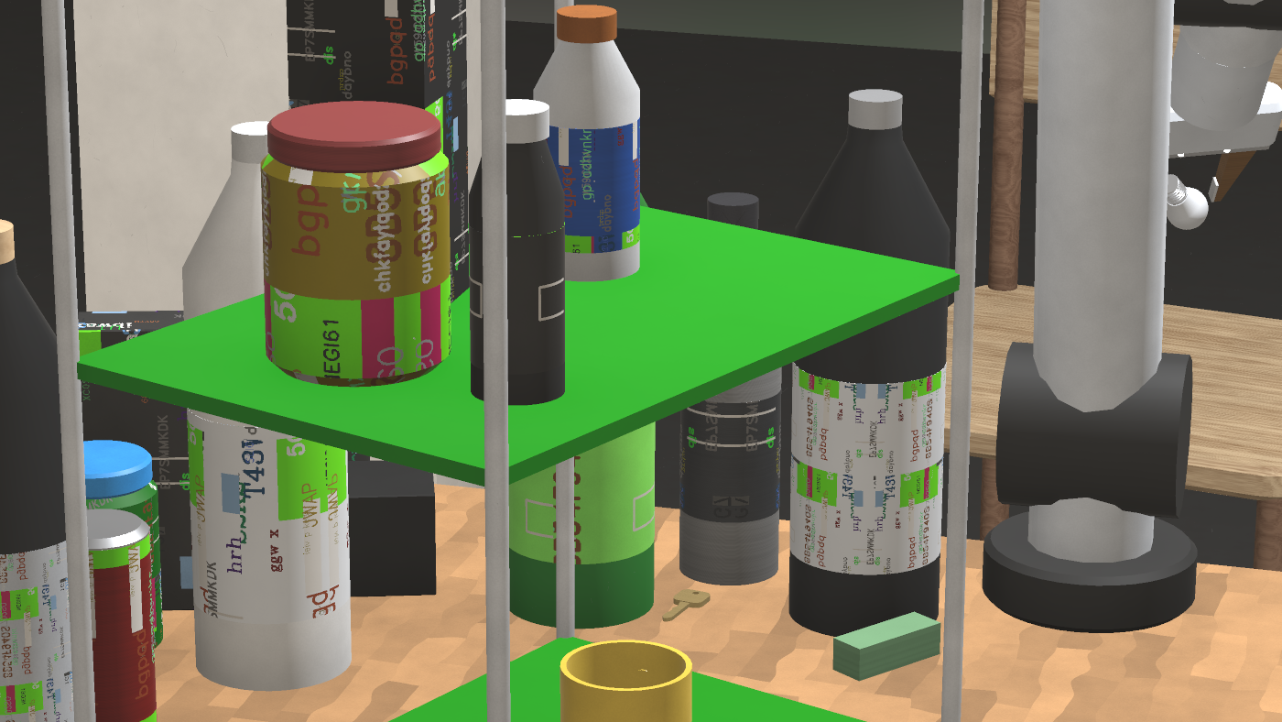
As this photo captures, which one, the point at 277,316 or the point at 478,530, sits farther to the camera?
the point at 478,530

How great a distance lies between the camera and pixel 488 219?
158.8 centimetres

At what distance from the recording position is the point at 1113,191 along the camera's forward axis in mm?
2093

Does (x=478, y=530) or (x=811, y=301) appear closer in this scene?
(x=811, y=301)

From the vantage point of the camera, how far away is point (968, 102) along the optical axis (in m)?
1.89

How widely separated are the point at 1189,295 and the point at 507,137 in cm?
358.6

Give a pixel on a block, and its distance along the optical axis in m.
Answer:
(886,646), 2.114 m

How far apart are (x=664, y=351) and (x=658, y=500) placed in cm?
259.7

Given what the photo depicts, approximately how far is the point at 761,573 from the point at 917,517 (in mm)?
136

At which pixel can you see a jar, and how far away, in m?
[356,243], 1.711 m

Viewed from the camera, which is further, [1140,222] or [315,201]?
[1140,222]

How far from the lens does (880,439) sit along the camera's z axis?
2.13 m

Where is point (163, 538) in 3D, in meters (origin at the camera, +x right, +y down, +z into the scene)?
(-0.278, 0.103, 2.188)

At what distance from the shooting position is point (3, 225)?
1.85 m

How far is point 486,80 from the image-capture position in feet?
5.15

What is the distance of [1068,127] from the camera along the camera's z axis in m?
2.08

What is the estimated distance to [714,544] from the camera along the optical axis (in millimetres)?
2238

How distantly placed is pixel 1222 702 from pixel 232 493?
0.56 m

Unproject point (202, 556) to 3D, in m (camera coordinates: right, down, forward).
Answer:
(-0.243, 0.108, 2.083)
